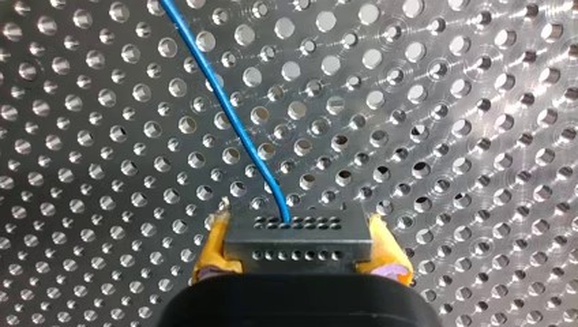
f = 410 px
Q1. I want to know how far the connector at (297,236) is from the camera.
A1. 4.6 inches

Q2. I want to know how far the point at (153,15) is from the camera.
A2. 8.0 inches

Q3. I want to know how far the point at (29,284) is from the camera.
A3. 10.8 inches

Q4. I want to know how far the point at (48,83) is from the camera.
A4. 8.8 inches

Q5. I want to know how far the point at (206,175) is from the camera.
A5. 9.1 inches

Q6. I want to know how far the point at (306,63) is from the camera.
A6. 8.0 inches

